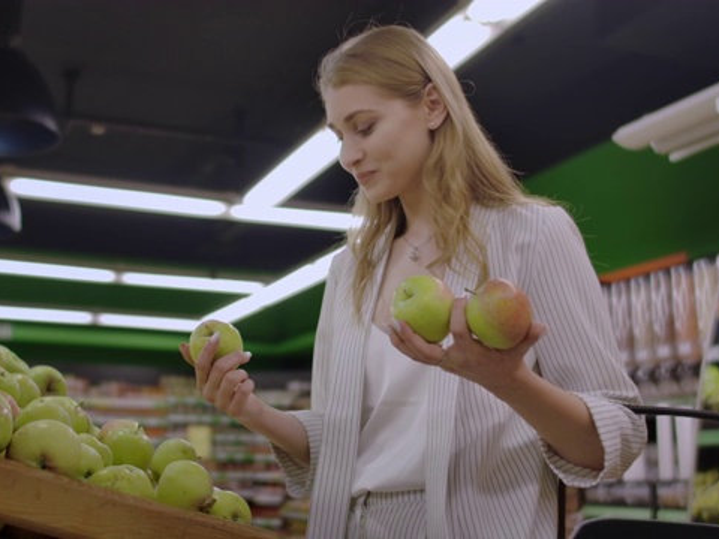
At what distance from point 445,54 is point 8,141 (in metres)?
2.09

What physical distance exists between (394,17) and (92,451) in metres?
5.28

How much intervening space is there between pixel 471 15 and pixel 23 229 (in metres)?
8.65

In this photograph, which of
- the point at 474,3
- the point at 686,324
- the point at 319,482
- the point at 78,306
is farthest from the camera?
the point at 78,306

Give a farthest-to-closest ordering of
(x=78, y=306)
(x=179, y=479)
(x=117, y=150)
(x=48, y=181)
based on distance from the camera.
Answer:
(x=78, y=306)
(x=117, y=150)
(x=48, y=181)
(x=179, y=479)

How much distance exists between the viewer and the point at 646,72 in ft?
21.4

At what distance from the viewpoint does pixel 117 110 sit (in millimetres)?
8178

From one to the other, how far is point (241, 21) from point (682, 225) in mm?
3176

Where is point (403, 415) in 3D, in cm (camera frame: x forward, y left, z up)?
(170, -8, -25)

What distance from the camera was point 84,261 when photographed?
1192 cm

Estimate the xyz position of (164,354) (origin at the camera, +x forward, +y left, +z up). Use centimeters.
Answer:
(1456, 293, -127)

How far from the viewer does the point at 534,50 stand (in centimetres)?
658

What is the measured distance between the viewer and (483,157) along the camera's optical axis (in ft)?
5.99

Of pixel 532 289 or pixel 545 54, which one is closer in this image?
pixel 532 289

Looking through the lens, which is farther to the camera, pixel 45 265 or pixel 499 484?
pixel 45 265

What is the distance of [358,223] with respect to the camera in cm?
209

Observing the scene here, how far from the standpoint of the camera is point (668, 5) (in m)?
5.53

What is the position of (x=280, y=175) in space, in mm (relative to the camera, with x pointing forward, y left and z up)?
(5904, 476, 567)

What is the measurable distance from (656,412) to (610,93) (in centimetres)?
574

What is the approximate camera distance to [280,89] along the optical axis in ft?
25.3

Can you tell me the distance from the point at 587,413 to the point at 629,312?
4069 mm

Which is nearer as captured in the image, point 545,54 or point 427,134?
point 427,134

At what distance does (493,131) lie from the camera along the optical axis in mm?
7851
